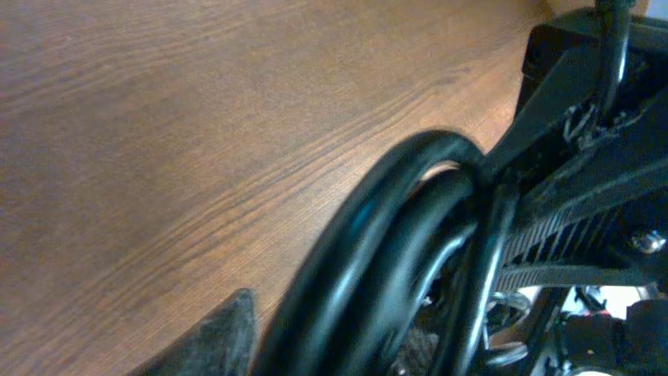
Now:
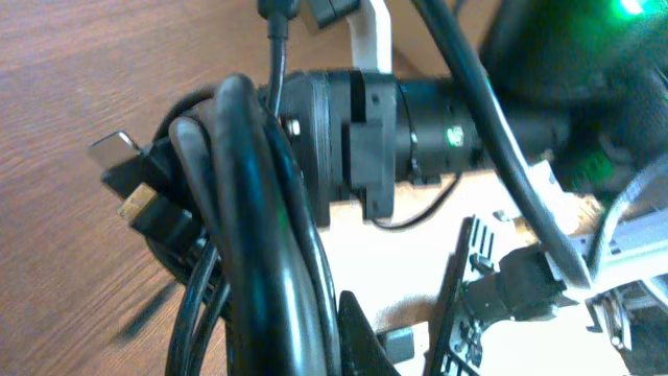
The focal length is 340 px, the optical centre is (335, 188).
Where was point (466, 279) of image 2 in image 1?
[567, 309]
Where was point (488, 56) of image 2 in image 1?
moved
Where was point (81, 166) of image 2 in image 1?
[169, 88]
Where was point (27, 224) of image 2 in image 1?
[108, 143]
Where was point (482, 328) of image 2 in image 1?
[572, 372]
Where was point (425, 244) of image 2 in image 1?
hidden
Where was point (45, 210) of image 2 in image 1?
[127, 131]
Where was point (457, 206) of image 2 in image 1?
hidden
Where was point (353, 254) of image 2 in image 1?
hidden
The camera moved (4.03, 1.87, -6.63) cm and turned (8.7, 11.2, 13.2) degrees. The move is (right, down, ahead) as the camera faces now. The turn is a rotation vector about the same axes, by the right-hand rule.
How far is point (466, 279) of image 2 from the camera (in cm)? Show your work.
In image 1: (567, 309)
Lens distortion: small
Corrected for the turn = (567, 309) rotated by (-8.7, -11.2, -13.2) degrees = (514, 306)
Disparity in x = 514 - 466 = 48 px
Pixels from centre = 514 - 335 = 179 px
Depth = (focal length * move right - pixels from centre * move ahead) / disparity = (340 * 4.03 - 179 * (-6.63)) / 48 = (1370.2 - (-1186.77)) / 48 = 2556.97 / 48 = 53.3 cm
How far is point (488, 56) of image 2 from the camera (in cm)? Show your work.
In image 1: it moved, so can't triangulate
Estimated depth: about 15.4 cm
